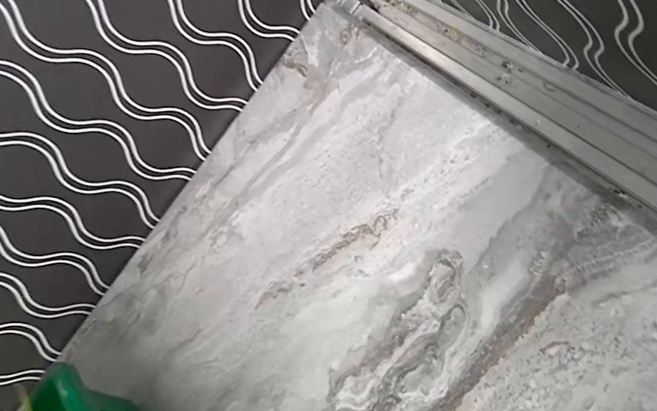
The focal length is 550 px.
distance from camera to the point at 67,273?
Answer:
Approx. 58.7 cm
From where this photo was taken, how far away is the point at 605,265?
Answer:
Approx. 23.2 cm
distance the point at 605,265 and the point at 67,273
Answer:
Approx. 51.4 cm
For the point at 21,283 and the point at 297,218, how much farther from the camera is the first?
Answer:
Approx. 17.5 cm
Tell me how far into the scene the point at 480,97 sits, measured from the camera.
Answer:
Approx. 33.4 cm
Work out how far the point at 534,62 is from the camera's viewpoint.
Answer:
Approx. 33.5 cm
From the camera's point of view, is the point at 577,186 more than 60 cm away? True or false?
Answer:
False
